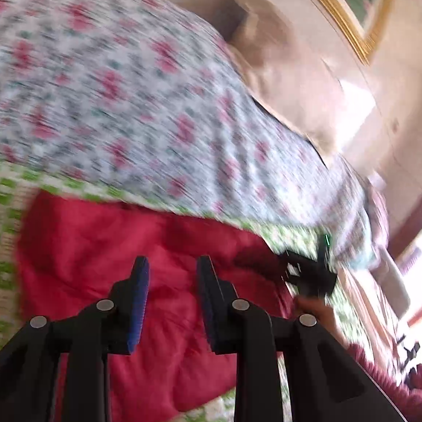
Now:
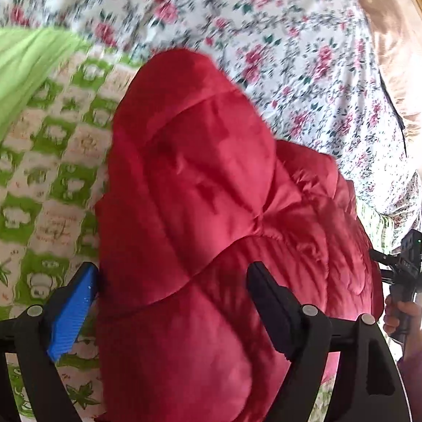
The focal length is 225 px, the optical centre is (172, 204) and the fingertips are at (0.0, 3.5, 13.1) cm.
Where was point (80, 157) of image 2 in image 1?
[5, 257]
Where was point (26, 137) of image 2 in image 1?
out of view
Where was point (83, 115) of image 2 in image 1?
[3, 226]
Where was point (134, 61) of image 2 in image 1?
[32, 173]
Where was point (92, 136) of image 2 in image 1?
[11, 241]
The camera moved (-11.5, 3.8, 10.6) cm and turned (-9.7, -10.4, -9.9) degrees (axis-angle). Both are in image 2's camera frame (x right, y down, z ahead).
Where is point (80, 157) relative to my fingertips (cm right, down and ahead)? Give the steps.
Same point in image 1: (5, 257)
Lens distortion: too large to triangulate
Depth by eye: about 20.8 cm
Right of the camera: about -9.3 cm
Down from the camera: about -4.7 cm
Offset = (right, down, depth) - fingertips = (-9.3, -4.7, 20.8) - (0.0, 3.5, 13.1) = (-9.3, -8.2, 7.7) cm
Between the fingers? no
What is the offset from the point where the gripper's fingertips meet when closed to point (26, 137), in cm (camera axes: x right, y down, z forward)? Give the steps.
Same point in image 1: out of view, so can't triangulate
Depth by eye: about 18.4 cm
Right of the camera: about -14.7 cm
Down from the camera: about -6.7 cm
Offset = (right, down, depth) - fingertips = (-14.7, -6.7, 18.4) - (0.0, 3.5, 13.1) = (-14.7, -10.2, 5.3) cm
Between the fingers? no
